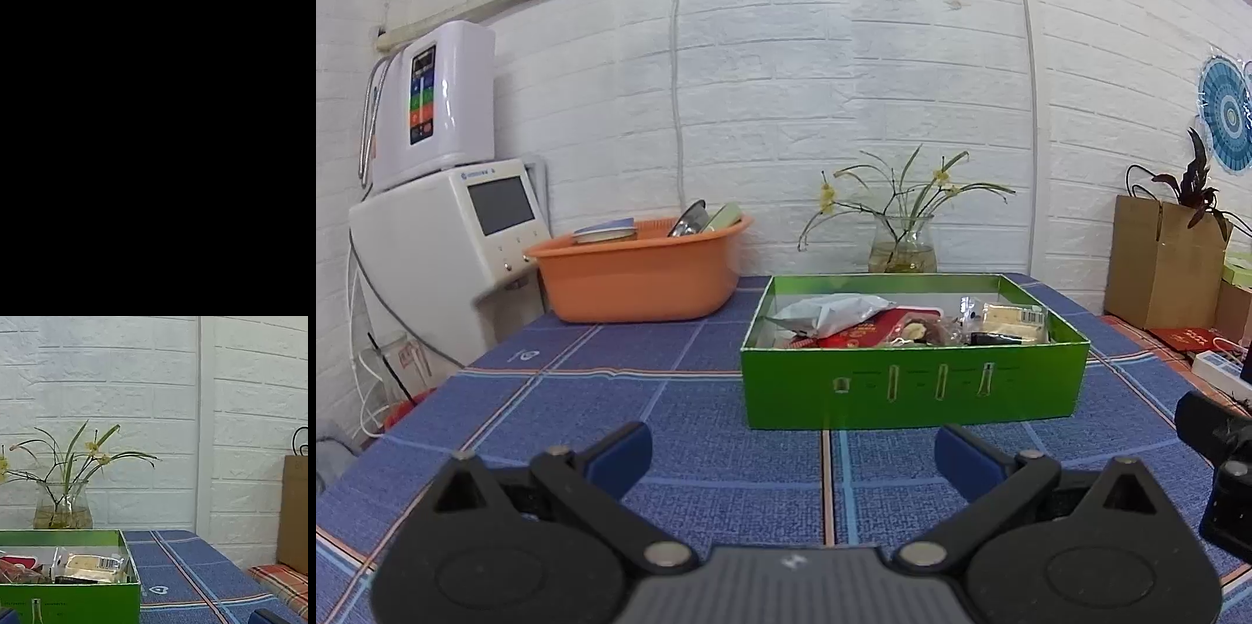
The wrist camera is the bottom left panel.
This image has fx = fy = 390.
(1) What depth does the camera see the spot at pixel <263, 388> at?
Options: 86.9 cm | 55.5 cm
Solution: 86.9 cm
(2) Let me know whether the spot at pixel <66, 495> is farther from the camera than 100 cm.
Options: Yes | No
Solution: No
(3) How far away does the spot at pixel <235, 330> sit from the point where this was shot?
Options: 50.6 cm | 84.6 cm | 18.0 cm | 30.2 cm
Solution: 84.6 cm
(4) Give me the depth of the spot at pixel <73, 330>.
Options: 44.3 cm | 138.2 cm | 78.2 cm | 25.1 cm
Solution: 78.2 cm
